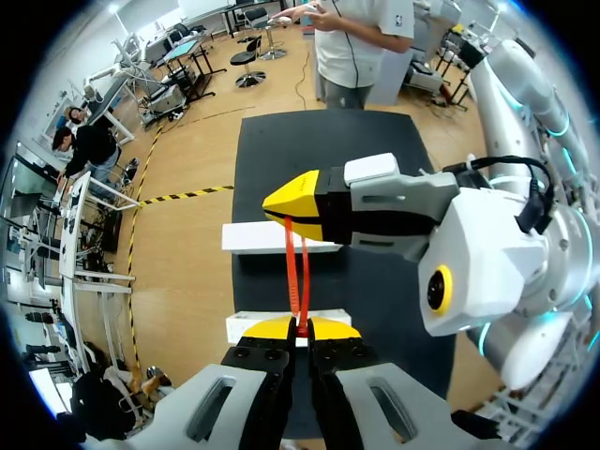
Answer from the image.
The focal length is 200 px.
<question>the point at (x=180, y=121) or the point at (x=385, y=118) nearer to camera
a) the point at (x=180, y=121)
b) the point at (x=385, y=118)</question>
<answer>b)</answer>
<question>In this picture, how far from the camera is the point at (x=194, y=93)?
a) 2.63 metres
b) 1.11 metres
c) 1.71 metres</question>
<answer>c)</answer>
<question>does the point at (x=184, y=313) exceed 0.56 metres in distance from the camera
a) Yes
b) No</question>
<answer>a)</answer>
<question>What is the distance between the point at (x=282, y=307) and the point at (x=184, y=313), measured point to point?
a) 1.22 metres
b) 0.26 metres
c) 0.12 metres
d) 0.56 metres</question>
<answer>a)</answer>
<question>Depth to the point at (x=282, y=307), please.
a) 1.08 metres
b) 0.51 metres</question>
<answer>b)</answer>
